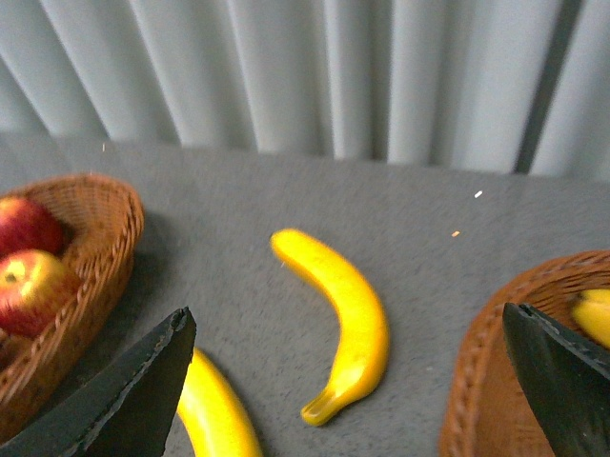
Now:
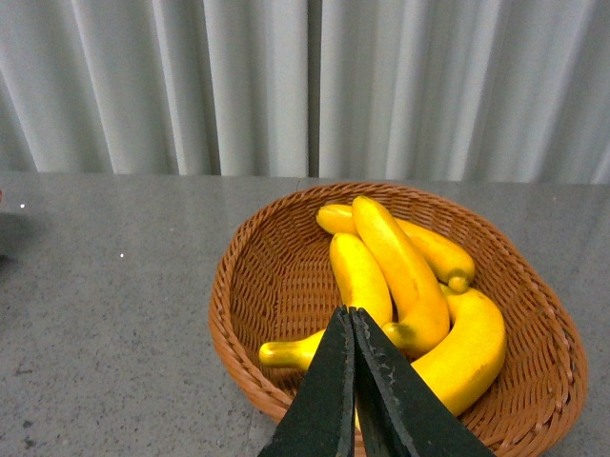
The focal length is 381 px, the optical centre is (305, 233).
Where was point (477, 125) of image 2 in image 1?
out of view
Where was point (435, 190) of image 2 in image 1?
out of view
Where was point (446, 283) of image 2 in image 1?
out of view
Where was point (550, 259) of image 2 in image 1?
out of view
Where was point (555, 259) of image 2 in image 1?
out of view
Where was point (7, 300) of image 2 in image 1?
hidden
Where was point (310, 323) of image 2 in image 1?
out of view
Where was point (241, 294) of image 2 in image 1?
out of view
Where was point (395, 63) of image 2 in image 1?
out of view
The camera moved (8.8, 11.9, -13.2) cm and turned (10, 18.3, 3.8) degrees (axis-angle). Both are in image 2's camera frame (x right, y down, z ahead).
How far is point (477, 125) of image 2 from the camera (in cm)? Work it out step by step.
Match in image 1: out of view, so can't triangulate
Estimated depth ≈ 61.1 cm
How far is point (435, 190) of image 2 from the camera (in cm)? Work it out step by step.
Match in image 1: out of view, so can't triangulate
Estimated depth ≈ 60.6 cm
